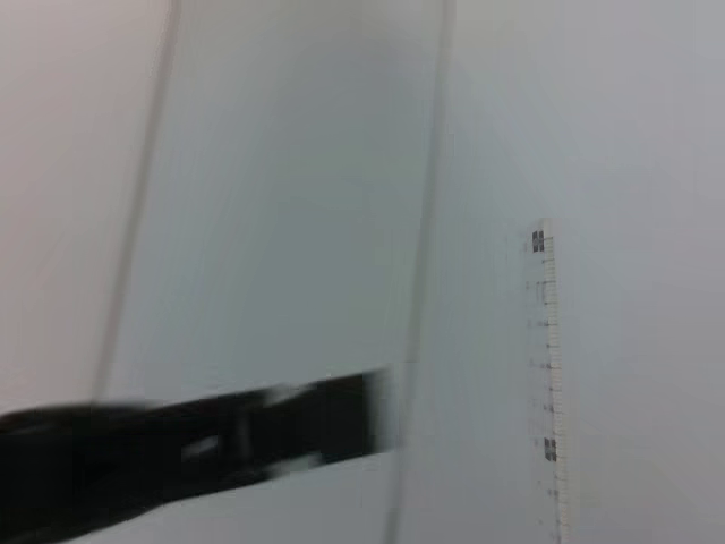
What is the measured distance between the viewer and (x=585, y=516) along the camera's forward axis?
1.380ft

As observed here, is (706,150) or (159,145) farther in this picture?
(159,145)

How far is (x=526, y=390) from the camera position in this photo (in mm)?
476

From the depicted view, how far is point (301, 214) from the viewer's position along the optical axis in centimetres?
65.7

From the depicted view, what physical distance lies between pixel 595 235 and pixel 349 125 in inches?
10.65

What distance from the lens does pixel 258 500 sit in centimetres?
58.3

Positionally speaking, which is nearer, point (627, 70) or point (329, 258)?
point (627, 70)

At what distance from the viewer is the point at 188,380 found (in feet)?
2.236

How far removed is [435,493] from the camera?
1.606 ft

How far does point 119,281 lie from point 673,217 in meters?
0.597

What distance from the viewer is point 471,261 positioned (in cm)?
53.2

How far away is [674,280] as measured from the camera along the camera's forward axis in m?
0.438

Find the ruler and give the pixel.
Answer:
[546,375]

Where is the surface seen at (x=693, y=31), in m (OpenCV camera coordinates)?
(0.224, -0.168, 0.479)

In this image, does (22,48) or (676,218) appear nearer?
(676,218)

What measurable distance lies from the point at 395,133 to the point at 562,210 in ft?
0.597

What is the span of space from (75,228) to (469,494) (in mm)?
530

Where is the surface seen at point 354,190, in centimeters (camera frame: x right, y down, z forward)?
(-1.5, -7.6, 62.6)

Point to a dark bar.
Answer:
[194,448]
